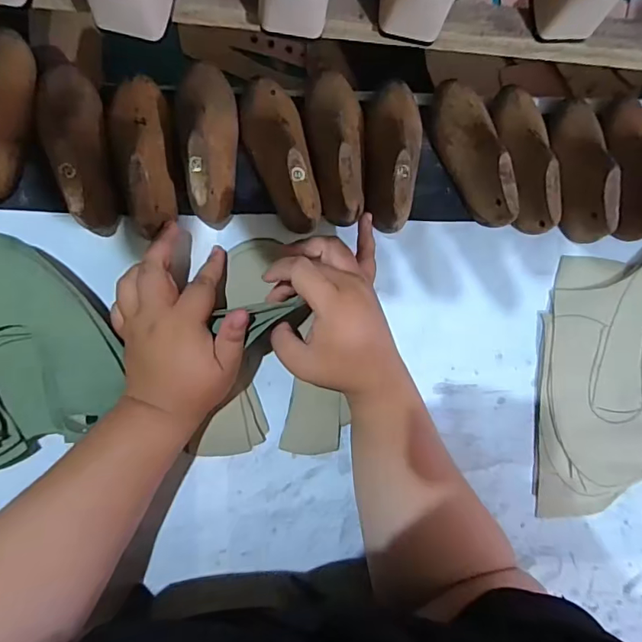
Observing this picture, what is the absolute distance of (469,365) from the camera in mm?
457

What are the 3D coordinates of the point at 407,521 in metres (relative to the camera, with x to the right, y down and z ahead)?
(0.070, 0.162, 0.380)

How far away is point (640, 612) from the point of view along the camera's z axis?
1.581 ft

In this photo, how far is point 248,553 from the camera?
0.45 metres

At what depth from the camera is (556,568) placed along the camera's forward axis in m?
0.47

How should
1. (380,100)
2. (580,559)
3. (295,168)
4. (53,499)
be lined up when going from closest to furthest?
(53,499) → (295,168) → (380,100) → (580,559)

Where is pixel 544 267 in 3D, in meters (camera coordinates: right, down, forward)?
(0.225, -0.054, 0.469)

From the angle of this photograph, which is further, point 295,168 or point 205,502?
point 205,502

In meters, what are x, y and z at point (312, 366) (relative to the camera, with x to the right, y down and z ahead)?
(-0.006, 0.035, 0.367)

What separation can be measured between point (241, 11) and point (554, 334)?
0.39 meters

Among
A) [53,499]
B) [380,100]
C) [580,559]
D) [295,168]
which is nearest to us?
[53,499]

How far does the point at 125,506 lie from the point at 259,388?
14.3 centimetres

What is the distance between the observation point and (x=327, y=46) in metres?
0.56

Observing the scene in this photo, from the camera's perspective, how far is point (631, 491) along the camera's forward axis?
47.7 cm

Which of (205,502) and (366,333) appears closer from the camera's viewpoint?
(366,333)

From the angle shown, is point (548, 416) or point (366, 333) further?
point (548, 416)

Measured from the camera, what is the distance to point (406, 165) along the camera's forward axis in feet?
1.29

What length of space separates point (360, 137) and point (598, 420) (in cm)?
36.1

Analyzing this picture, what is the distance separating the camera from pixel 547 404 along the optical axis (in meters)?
0.47

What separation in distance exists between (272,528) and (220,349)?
192 millimetres

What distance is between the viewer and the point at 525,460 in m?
0.47

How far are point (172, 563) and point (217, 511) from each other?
61 mm

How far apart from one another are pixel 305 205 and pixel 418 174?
0.401 feet
